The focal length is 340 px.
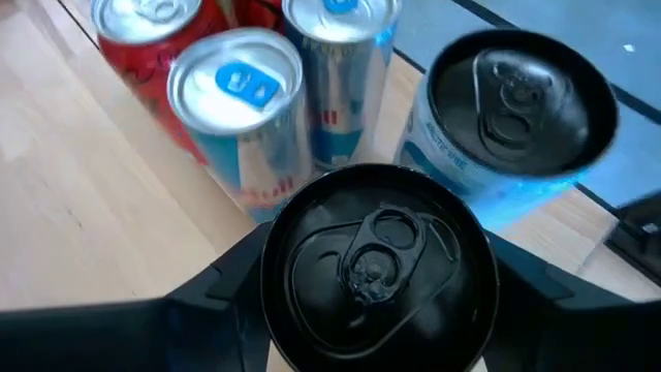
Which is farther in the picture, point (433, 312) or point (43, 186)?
point (43, 186)

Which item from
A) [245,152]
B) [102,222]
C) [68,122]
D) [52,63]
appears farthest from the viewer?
[52,63]

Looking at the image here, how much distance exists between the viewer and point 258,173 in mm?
149

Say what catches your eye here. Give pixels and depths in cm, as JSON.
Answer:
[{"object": "can", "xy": [377, 274], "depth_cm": 8.1}]

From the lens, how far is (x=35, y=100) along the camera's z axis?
13.56 inches

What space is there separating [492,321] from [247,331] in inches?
2.23

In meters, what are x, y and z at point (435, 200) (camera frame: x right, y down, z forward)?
(0.029, 0.004, 0.093)

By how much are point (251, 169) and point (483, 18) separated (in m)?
1.827

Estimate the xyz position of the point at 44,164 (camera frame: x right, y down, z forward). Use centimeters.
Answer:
(-26.9, -2.1, 31.4)

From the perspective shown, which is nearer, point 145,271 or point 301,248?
point 301,248

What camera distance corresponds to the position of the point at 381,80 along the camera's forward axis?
17.0 cm

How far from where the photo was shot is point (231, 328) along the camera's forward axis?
0.069 meters

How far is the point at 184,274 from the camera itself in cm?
27.4

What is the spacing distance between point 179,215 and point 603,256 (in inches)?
13.79

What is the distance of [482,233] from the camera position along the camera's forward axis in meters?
0.086

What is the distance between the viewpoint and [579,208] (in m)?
0.252

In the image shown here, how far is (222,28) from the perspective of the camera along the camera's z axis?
0.587 feet

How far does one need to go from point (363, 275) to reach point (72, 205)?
12.66 inches
